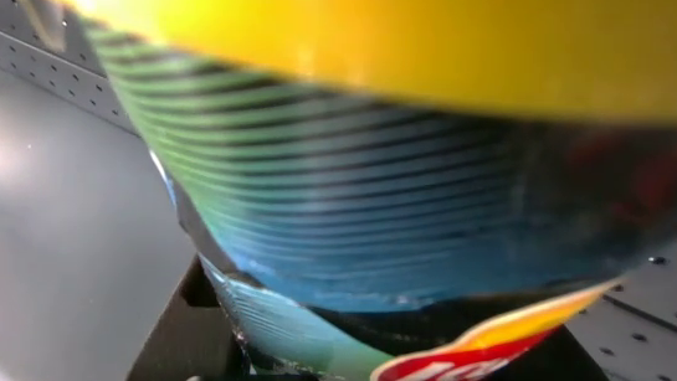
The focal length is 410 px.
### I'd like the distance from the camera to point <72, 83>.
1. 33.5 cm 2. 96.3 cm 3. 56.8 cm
1

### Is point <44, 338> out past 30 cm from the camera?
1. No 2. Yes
1

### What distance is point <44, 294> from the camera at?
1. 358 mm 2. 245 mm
2

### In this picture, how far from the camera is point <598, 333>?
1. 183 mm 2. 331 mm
1

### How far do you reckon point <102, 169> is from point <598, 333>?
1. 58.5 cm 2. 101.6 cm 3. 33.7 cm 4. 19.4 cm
3

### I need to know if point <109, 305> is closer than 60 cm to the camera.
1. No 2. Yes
2

